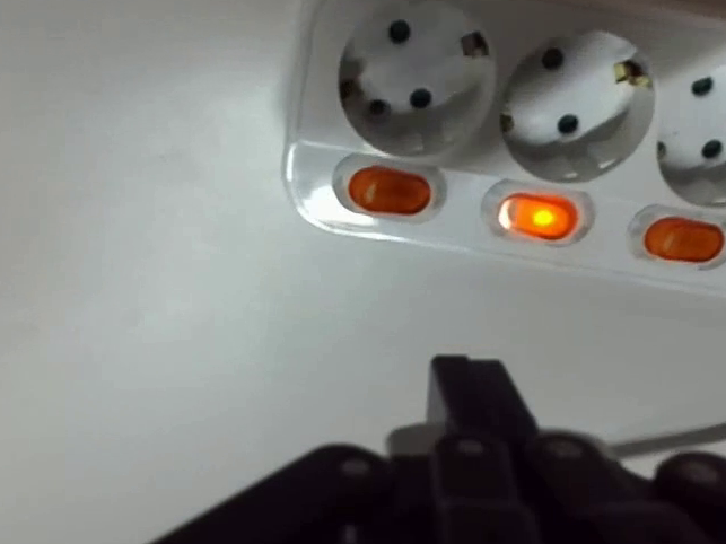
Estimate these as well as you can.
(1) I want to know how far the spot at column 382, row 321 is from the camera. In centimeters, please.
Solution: Close to 29.0 cm.
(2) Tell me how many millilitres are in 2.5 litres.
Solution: There are 2,500 millilitres in 2.5 litres.
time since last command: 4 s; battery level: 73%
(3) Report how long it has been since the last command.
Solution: 4 seconds
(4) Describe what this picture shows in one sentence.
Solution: A white power strip with round sockets and orange rocker switches lies on a pale surface, with a dark robot gripper at the bottom of the view.
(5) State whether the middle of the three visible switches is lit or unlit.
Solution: The middle switch is lit.
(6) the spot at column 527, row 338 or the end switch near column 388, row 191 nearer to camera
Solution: The end switch near column 388, row 191 is the nearer one.
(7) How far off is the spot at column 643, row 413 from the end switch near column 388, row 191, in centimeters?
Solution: It comes to 15.2 cm.
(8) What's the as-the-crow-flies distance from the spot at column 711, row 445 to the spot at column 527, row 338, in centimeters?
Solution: Around 9.1 cm, point to point.
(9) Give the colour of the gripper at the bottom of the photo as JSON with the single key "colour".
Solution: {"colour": "black"}
